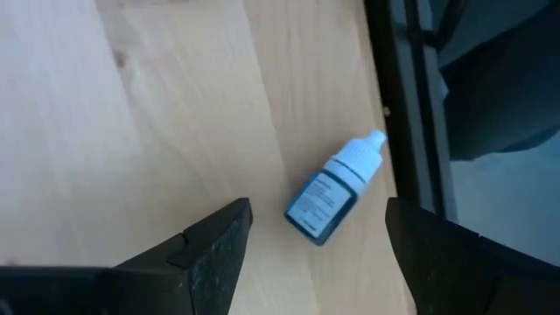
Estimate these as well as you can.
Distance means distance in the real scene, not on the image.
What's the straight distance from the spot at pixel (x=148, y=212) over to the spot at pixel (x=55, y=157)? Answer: About 3.4 cm
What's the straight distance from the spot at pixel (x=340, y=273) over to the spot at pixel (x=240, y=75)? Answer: About 9.5 cm
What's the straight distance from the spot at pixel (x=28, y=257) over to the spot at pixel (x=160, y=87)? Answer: About 7.2 cm
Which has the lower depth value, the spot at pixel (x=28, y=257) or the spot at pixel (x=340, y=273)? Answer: The spot at pixel (x=28, y=257)
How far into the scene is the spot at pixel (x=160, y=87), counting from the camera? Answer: About 9.9 cm
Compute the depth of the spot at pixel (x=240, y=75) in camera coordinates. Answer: About 10.5 cm
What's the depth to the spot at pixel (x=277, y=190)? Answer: About 11.4 cm
